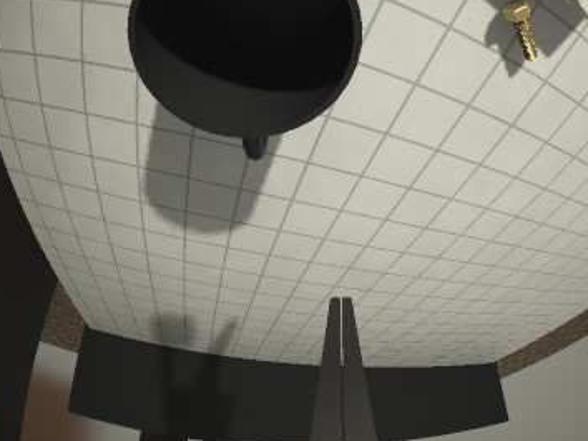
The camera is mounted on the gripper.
For a straight-on approach to the mug, what lateral and vertical repositioning does the gripper need first?
a) 5.4 cm to the left; 9.9 cm down
b) 5.4 cm to the left; 9.9 cm up
c) 5.4 cm to the right; 9.9 cm up
d) 5.4 cm to the right; 9.9 cm down
b)
For a straight-on approach to the bolt, what lateral and vertical repositioning does the gripper need first?
a) 10.8 cm to the left; 11.1 cm up
b) 10.8 cm to the left; 11.1 cm down
c) 10.8 cm to the right; 11.1 cm up
d) 10.8 cm to the right; 11.1 cm down
c)
For a straight-on approach to the spot at pixel column 276, row 45, what lateral and vertical repositioning does the gripper need first?
a) 3.7 cm to the right; 8.6 cm up
b) 3.7 cm to the left; 8.6 cm up
c) 3.7 cm to the left; 8.6 cm down
d) 3.7 cm to the right; 8.6 cm down
b)
For a straight-on approach to the spot at pixel column 372, row 315, what lateral and vertical repositioning does the gripper need first?
a) 4.6 cm to the right; 29.9 cm down
b) 4.6 cm to the left; 29.9 cm down
c) 4.6 cm to the left; 29.9 cm up
d) 4.6 cm to the right; 29.9 cm up
a)
Going 20 cm along the direction the fingers point: short of the mug still?
a) No
b) Yes
a)
Determine the axial distance between the fingertips and the bolt.
a) 17.1 cm
b) 10.7 cm
c) 6.6 cm
b)
